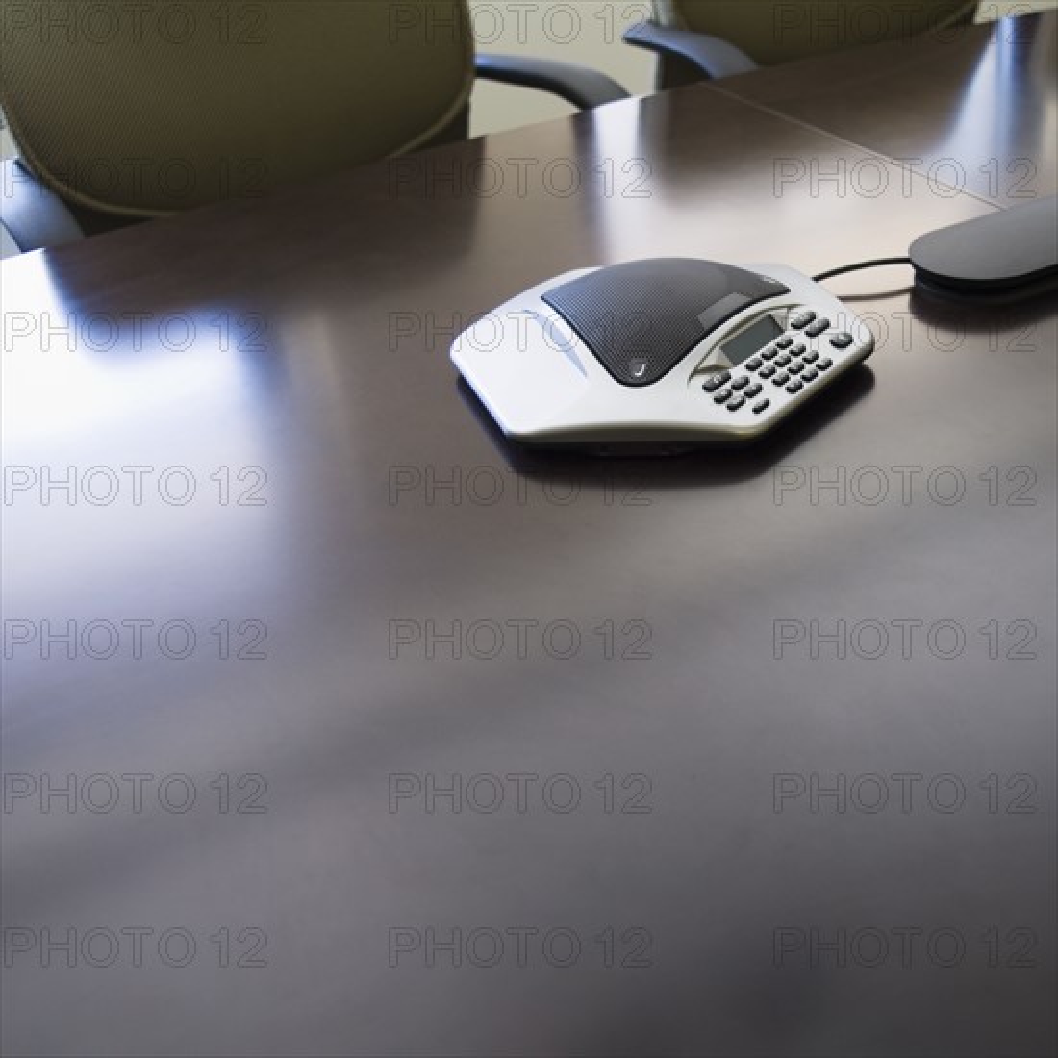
At what distance from the camera does the lcd display screen appear? Tell me briefly.
=> In this image, the depth of the lcd display screen is roughly 141cm.
Quick one: depth of the black armrest seen at x=553, y=79? Tell me briefly.
=> The black armrest seen at x=553, y=79 appears at a camera distance of 222cm.
Report the longest visible dimension of the speakerphone. Tell me briefly.
=> In real life, the speakerphone is about 30cm long.
Range to the speakerphone? Tell me briefly.
=> Looking through the camera, the speakerphone is about 139cm away.
